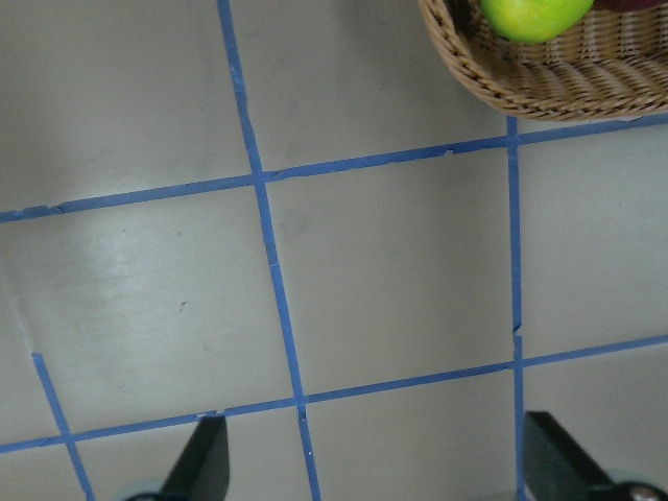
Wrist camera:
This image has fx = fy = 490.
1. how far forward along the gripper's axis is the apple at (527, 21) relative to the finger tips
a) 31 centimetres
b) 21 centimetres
b
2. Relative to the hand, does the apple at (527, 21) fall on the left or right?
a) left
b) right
b
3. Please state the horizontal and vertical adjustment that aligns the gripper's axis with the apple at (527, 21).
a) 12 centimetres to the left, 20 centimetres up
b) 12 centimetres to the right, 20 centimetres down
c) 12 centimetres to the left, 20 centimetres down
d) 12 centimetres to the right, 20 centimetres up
d
